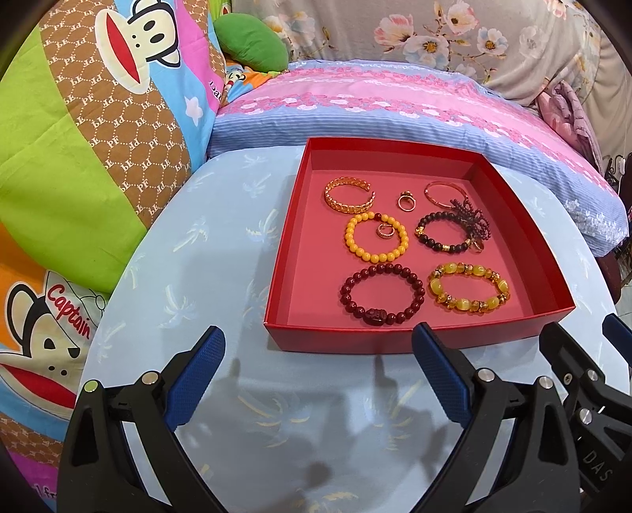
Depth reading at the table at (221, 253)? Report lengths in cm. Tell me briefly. 22.9 centimetres.
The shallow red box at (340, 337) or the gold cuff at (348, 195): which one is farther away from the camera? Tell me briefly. The gold cuff is further away.
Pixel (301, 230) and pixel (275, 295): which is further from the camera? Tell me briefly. I'd go with pixel (301, 230).
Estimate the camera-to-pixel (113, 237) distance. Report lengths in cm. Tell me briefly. That's 21.7 centimetres.
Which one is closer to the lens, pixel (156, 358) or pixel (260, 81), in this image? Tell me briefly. I'd say pixel (156, 358).
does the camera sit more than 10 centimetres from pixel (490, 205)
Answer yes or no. yes
